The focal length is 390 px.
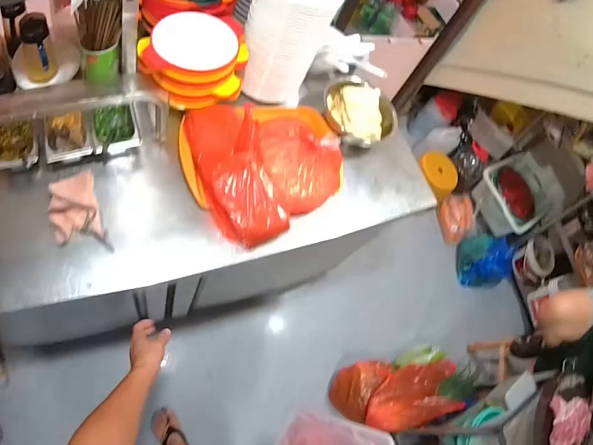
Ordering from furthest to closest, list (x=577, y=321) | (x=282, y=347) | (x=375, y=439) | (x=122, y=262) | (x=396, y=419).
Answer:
(x=282, y=347)
(x=396, y=419)
(x=577, y=321)
(x=122, y=262)
(x=375, y=439)

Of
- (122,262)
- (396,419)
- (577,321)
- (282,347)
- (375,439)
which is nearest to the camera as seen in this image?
(375,439)

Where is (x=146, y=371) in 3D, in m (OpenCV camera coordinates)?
(-0.245, 0.254, 0.588)

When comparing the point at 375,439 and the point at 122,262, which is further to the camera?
the point at 122,262

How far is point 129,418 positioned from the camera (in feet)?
1.524

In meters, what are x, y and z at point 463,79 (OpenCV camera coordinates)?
(0.820, -0.669, 1.673)

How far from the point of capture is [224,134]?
0.794 meters

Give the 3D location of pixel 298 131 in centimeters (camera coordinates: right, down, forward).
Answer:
(0.5, -19.4, 82.1)

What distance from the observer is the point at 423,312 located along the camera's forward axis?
1.749m

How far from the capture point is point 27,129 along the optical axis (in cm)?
70.1

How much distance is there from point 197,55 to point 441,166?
4.830ft

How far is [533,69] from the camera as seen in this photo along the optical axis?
1.353 m

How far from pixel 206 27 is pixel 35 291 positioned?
65.7 cm

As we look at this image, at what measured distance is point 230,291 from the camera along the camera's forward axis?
4.822 ft

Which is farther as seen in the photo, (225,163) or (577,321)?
(577,321)

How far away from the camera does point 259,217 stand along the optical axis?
2.467 feet

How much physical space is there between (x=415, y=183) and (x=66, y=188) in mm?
844

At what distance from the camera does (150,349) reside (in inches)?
25.35

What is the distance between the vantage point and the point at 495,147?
1847mm

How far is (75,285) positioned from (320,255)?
1.082 meters

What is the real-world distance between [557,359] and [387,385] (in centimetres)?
66.3

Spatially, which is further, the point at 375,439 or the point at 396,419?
the point at 396,419

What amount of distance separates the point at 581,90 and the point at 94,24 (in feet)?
5.595
